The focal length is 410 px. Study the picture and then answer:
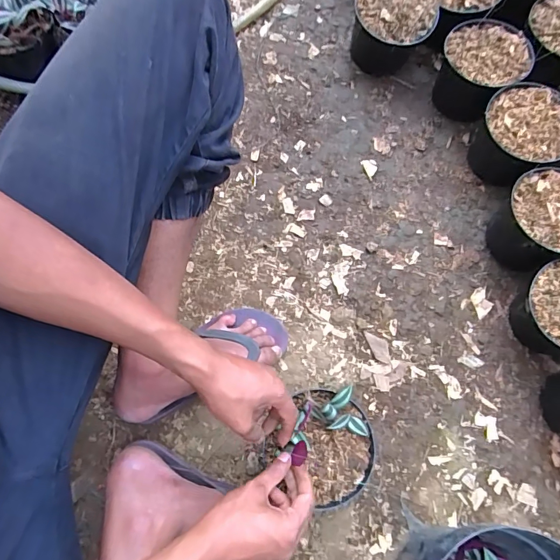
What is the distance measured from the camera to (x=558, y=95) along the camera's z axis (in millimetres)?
704

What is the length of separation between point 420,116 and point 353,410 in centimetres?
59.1

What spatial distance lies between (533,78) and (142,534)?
0.89 metres

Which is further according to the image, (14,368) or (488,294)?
(488,294)

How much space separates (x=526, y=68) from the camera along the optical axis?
0.72 meters

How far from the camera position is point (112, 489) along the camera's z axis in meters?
0.49

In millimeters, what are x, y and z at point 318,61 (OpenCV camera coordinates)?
(75, -438, 847)

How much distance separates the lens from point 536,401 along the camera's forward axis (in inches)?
26.45

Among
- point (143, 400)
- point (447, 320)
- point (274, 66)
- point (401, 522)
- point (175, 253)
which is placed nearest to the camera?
point (175, 253)

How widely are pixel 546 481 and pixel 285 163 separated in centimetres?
67.2

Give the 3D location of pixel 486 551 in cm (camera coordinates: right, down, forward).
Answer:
(28.1, 37.4, 56.5)

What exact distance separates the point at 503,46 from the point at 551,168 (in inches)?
9.40

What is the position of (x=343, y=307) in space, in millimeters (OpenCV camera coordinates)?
(104, 48, 695)

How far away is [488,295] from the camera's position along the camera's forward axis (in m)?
0.72

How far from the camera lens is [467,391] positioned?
67.0cm

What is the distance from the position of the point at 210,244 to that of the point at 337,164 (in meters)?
0.28

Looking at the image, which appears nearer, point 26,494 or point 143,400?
point 26,494

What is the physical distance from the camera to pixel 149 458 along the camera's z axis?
0.52 meters

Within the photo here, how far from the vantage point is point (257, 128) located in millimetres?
797

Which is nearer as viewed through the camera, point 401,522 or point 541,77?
point 401,522

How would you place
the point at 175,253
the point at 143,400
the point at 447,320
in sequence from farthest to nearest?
1. the point at 447,320
2. the point at 143,400
3. the point at 175,253

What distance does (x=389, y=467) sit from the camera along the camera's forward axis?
0.63 meters

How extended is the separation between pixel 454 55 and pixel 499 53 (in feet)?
0.24
